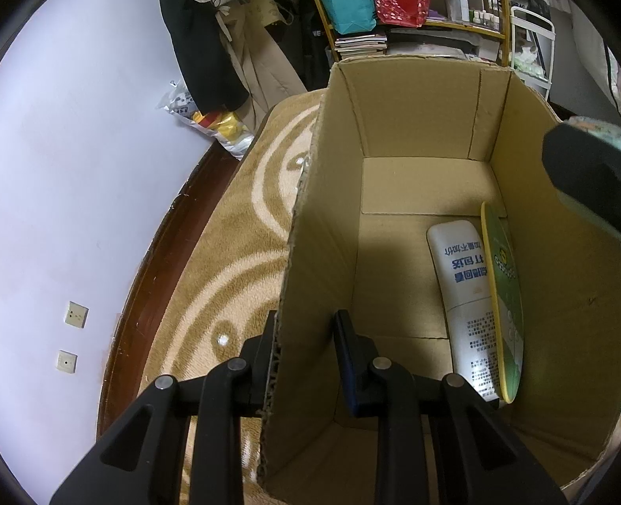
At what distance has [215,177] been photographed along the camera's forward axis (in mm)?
1069

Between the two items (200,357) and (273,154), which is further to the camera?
(273,154)

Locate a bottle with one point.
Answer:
(465,297)

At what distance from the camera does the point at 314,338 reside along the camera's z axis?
100 millimetres

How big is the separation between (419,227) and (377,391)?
14.6 centimetres

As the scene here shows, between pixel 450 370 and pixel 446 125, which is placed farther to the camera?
pixel 446 125

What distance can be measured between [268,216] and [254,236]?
27 millimetres

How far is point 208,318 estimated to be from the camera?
0.222 m

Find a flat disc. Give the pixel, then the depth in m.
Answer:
(505, 297), 0.111 m

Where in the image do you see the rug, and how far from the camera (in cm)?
(232, 242), 25.8 cm

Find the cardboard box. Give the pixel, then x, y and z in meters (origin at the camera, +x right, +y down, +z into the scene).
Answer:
[422, 116], at (0.093, -0.113, 0.164)

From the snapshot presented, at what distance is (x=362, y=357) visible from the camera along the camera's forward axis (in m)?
0.082

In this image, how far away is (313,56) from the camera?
754 millimetres

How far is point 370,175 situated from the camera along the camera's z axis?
0.214 meters

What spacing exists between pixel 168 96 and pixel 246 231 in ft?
2.794

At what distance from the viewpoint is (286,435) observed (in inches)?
2.89

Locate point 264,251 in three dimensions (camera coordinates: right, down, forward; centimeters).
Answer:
(-4.6, -0.1, 23.8)

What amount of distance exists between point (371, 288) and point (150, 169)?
965mm

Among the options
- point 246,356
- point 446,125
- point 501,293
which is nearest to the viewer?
point 246,356

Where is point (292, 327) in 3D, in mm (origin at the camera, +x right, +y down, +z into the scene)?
(-6, 26, 81)

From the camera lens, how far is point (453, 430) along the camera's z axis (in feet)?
0.147
